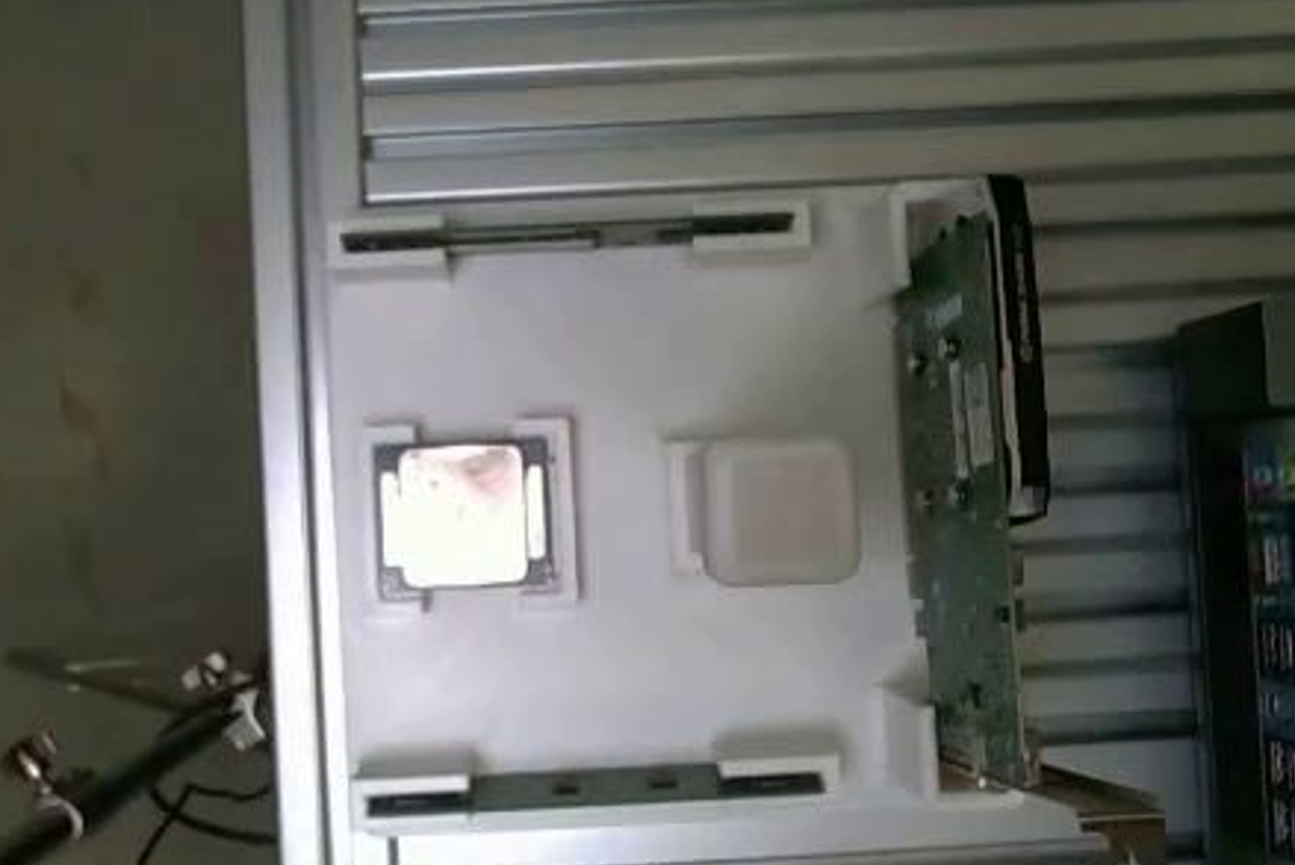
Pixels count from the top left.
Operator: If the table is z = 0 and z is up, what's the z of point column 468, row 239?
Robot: 0.026 meters
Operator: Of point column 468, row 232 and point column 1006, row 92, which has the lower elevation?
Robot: point column 1006, row 92
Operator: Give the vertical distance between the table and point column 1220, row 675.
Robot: 0.019 meters
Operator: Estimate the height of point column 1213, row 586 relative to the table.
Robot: 0.018 meters
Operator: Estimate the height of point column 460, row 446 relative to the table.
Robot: 0.021 meters
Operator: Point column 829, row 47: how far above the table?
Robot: 0.000 meters
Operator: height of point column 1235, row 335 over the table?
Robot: 0.044 meters
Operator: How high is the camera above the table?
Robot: 0.373 meters
